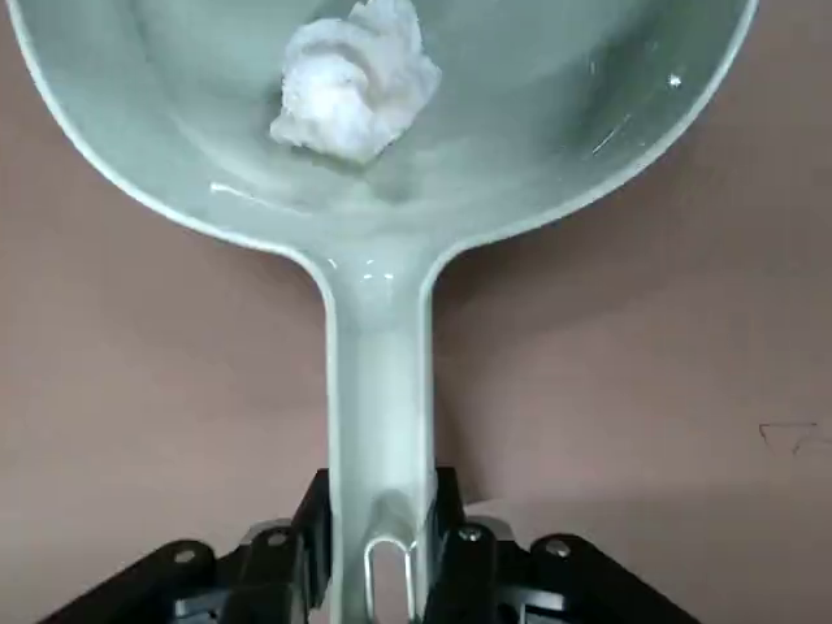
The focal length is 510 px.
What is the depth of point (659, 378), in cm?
20.3
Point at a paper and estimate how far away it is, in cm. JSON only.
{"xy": [355, 82], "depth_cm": 18.8}
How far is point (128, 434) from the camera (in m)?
0.221
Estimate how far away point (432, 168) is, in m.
0.195
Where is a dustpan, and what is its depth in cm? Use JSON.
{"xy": [378, 312], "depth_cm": 15.0}
